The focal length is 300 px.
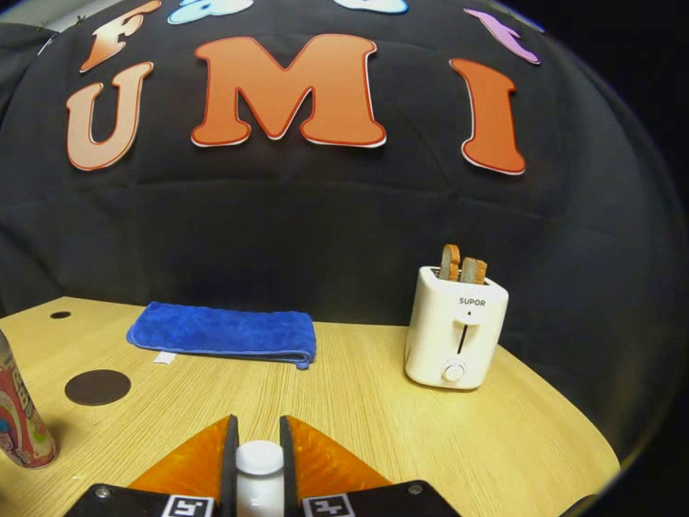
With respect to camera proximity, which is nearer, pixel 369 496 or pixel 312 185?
pixel 369 496

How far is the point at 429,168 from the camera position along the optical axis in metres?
0.500

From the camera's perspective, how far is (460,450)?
225mm

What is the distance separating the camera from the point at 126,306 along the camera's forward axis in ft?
1.715

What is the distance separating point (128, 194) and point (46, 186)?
250 mm

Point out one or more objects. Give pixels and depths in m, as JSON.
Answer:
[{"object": "dark round coaster", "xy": [97, 387], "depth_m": 0.227}, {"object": "light wooden table", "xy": [397, 429], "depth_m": 0.267}, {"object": "white toaster", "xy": [456, 338], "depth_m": 0.345}, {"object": "folded blue towel", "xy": [225, 333], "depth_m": 0.450}]

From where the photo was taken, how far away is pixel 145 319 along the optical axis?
1.410 ft

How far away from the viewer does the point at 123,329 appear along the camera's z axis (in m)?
0.410

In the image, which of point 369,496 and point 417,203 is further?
point 417,203

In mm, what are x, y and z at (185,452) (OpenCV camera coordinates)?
(-60, 93, 82)

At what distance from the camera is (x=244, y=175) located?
0.491 meters

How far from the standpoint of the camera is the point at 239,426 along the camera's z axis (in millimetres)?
239

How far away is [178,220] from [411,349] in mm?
498

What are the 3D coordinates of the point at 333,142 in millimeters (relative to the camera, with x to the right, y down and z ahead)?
(-6, -233, 483)

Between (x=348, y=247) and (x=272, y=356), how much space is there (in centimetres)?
25.7

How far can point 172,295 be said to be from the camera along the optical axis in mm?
540

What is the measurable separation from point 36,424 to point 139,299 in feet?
1.670
